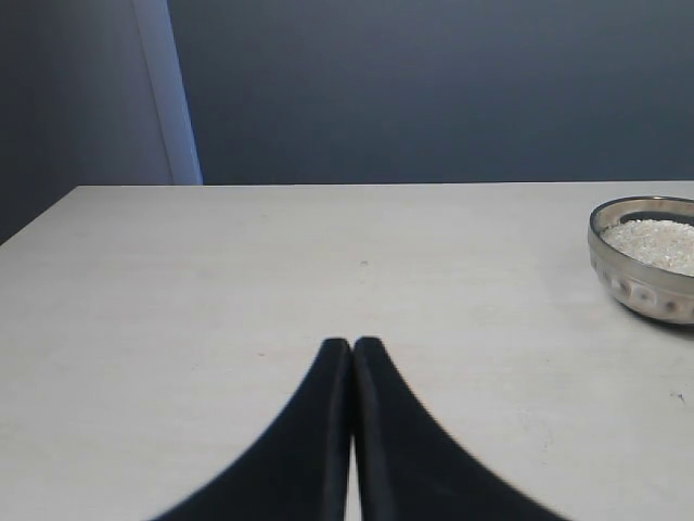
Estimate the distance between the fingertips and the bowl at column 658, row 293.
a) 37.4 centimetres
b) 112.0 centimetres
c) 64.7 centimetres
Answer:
a
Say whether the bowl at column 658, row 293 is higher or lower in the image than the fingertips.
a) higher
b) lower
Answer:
a
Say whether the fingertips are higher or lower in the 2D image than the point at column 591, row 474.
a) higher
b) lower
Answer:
a
